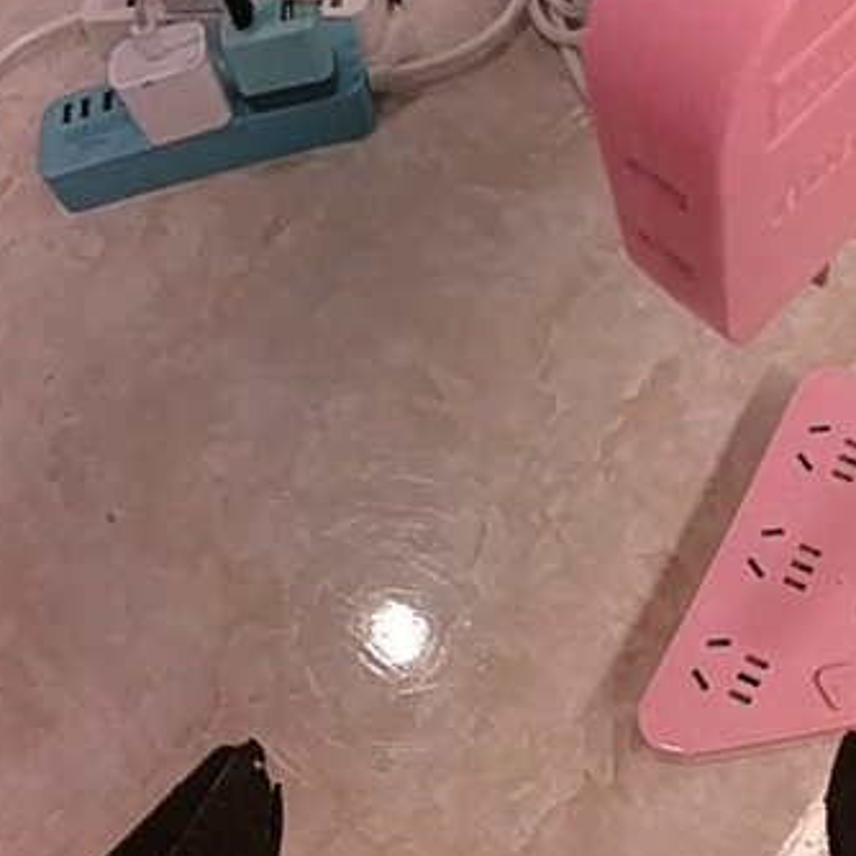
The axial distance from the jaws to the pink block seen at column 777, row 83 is 0.6 cm.
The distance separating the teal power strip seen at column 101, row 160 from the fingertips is 36.0 cm.
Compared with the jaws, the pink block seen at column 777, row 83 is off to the right.
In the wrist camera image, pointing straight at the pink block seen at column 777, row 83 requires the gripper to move up.
